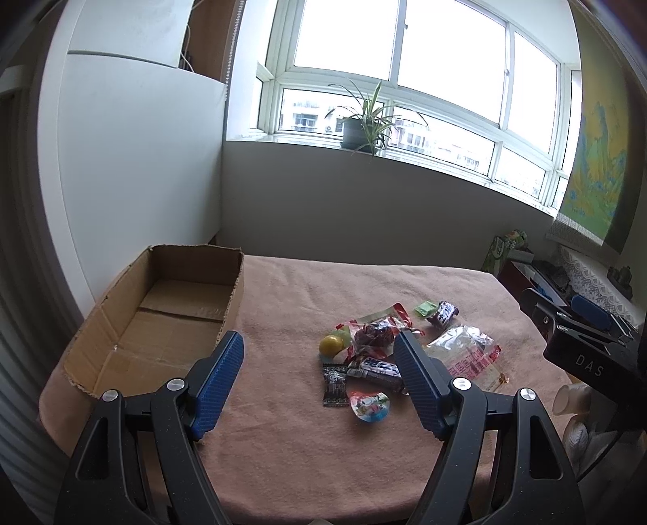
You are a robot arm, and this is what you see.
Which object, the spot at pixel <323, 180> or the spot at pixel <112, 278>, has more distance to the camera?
spot at pixel <323, 180>
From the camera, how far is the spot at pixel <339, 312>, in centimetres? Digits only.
35
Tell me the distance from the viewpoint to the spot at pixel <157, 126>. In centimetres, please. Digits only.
35
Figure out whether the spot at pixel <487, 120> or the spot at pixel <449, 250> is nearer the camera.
spot at pixel <449, 250>
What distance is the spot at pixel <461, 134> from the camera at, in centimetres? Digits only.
131
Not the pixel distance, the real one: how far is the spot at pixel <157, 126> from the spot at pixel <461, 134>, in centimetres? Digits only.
172
